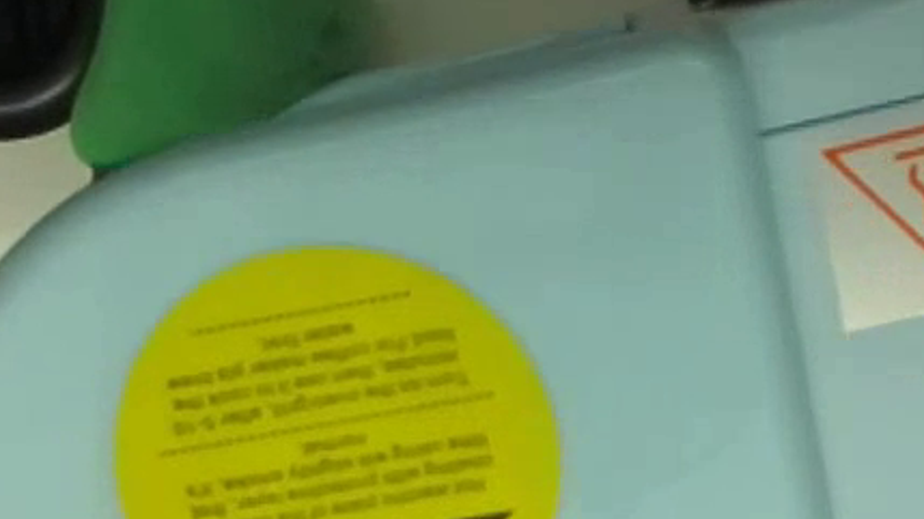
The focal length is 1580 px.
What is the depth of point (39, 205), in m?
0.420
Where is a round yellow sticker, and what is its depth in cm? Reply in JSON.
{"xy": [339, 468], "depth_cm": 23.1}
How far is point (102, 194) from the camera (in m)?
0.222
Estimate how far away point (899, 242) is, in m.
0.230
